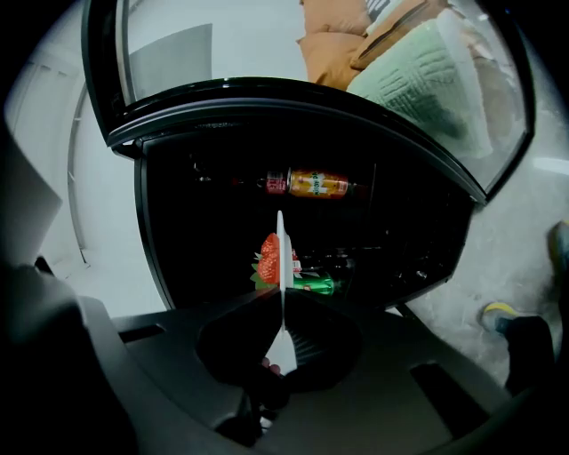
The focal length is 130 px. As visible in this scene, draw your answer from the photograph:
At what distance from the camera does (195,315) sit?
0.045 m

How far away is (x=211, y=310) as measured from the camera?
0.168 ft

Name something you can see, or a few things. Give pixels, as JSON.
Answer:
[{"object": "orange-labelled bottle", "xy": [321, 184]}]
